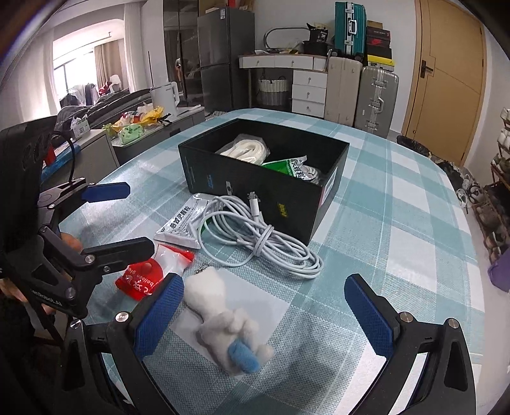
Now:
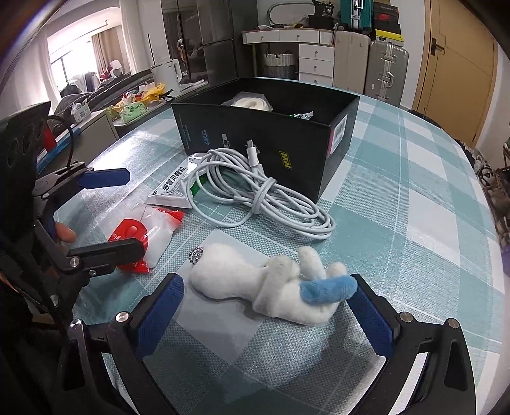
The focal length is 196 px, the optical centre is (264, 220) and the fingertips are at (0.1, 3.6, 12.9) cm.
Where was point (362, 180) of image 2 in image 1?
[349, 221]
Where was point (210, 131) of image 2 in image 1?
[215, 176]
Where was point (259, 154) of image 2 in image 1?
[260, 202]
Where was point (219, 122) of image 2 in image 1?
[223, 171]
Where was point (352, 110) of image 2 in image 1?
[342, 161]
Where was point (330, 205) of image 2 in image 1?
[320, 246]
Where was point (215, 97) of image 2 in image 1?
[217, 139]
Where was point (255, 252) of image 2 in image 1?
[257, 288]
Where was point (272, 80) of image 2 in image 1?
[269, 124]
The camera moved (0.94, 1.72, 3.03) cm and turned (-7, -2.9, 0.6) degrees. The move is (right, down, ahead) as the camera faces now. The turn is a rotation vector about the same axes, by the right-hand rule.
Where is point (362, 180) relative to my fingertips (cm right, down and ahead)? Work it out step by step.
Same point in image 1: (349, 221)
Lens distortion: too large to triangulate
Estimated depth ≈ 20.2 cm
Right of the camera ≈ 11.3 cm
Down from the camera ≈ -4.7 cm
From the fingertips = (right, down, depth) - fingertips = (11.3, -4.7, 20.2) - (0.1, 3.6, 12.9) = (11.2, -8.3, 7.3) cm
Would closing now pinch that exact spot? no
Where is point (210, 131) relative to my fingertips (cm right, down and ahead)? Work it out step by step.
Same point in image 1: (215, 176)
Lens distortion: too large to triangulate
Estimated depth ≈ 18.8 cm
Right of the camera ≈ -5.7 cm
Down from the camera ≈ -9.5 cm
From the fingertips = (right, down, depth) - fingertips = (-5.7, -9.5, 18.8) - (0.1, 3.6, 12.9) = (-5.8, -13.1, 5.9) cm
Would closing now pinch that exact spot? no
